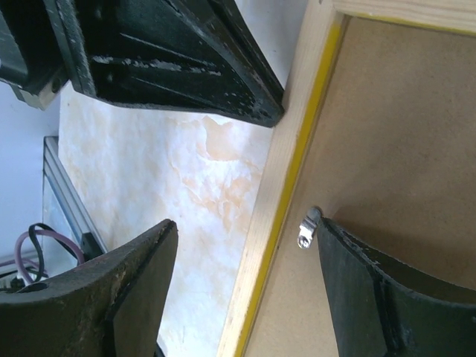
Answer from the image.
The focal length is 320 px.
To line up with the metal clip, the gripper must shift right.
